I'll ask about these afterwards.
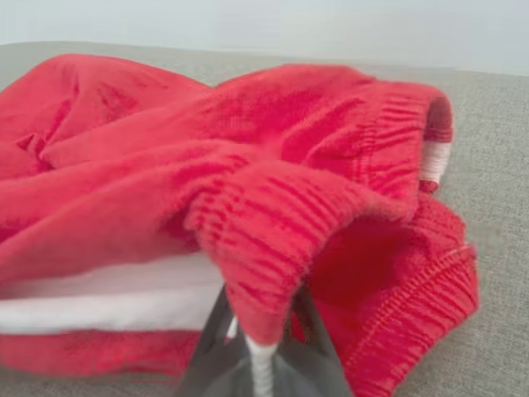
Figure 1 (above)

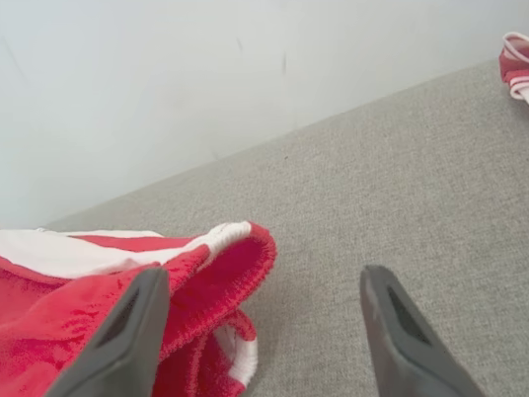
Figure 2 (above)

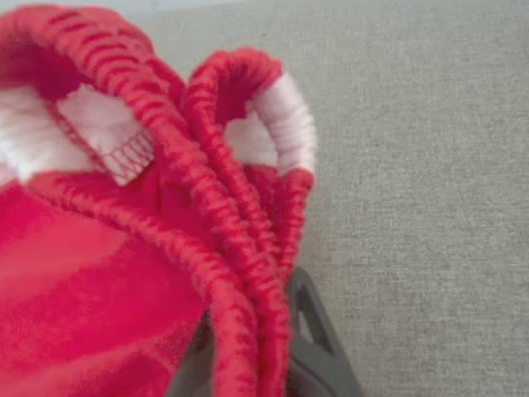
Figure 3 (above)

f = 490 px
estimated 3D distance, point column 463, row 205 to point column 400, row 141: 3.4 centimeters
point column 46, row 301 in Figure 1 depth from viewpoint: 13.2 centimeters
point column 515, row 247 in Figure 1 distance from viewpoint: 17.1 centimeters
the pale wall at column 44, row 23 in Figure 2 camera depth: 48.3 centimeters
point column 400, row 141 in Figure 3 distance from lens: 17.1 centimeters
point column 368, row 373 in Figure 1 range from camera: 11.9 centimeters
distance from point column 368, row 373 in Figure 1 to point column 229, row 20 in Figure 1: 50.8 centimeters
